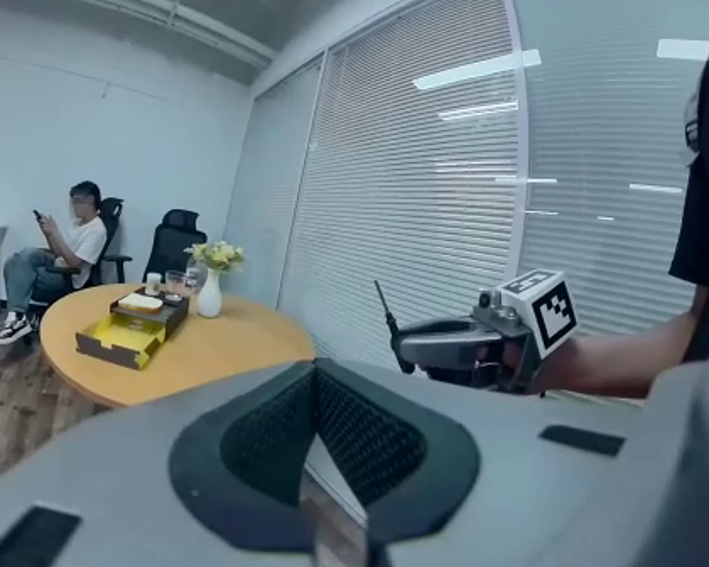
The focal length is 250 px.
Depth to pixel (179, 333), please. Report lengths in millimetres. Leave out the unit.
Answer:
761
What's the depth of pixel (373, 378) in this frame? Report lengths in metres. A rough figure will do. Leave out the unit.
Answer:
0.10
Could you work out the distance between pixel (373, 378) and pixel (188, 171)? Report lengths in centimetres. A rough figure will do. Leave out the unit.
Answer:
253
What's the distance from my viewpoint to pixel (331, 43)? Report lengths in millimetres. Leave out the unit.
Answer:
1159
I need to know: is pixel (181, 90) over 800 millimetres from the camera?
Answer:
Yes
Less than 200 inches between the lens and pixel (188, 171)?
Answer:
Yes
